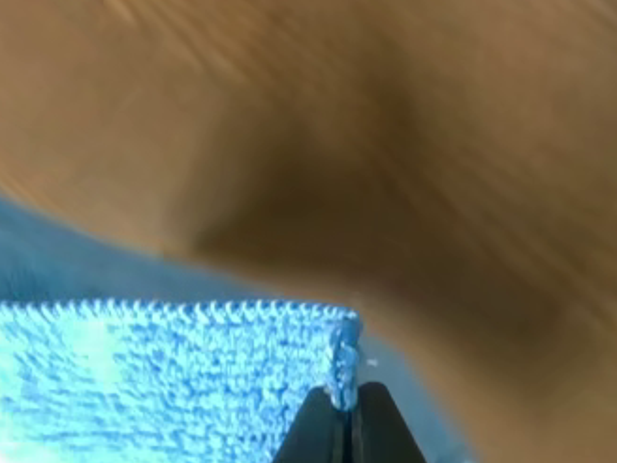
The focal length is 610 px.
Please report the distance between the lens and pixel (288,49).
Approx. 491 mm
What's the camera depth reading for pixel (222,185)?
Approx. 477 mm
Measure pixel (429,113) to pixel (288,49), straight line.
Approx. 126 mm
What distance is pixel (469,162) from the camera at?
Approx. 452 mm
